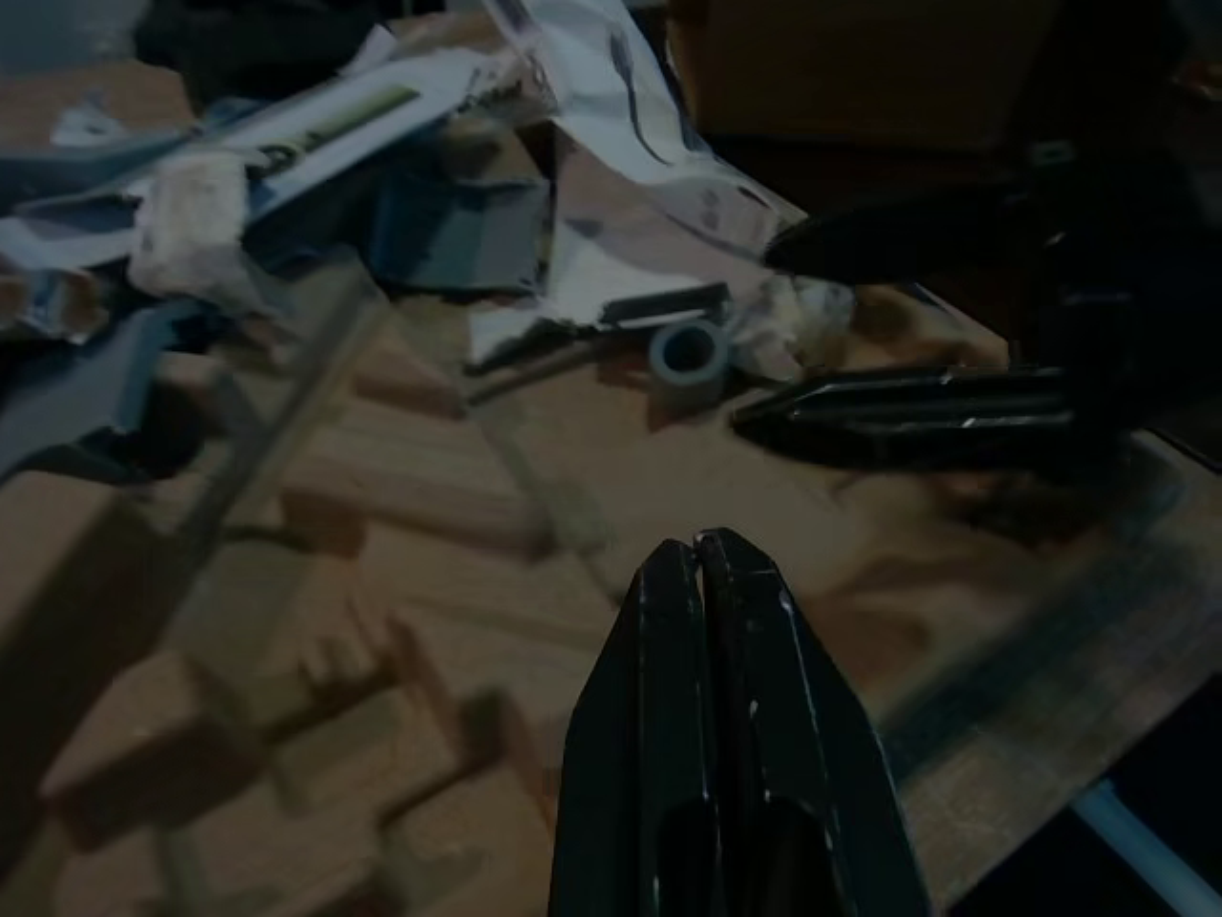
breadth of the small grey tube at [690, 352] (millimeters): 27
the small grey tube at [690, 352] z-depth (millimeters): 286
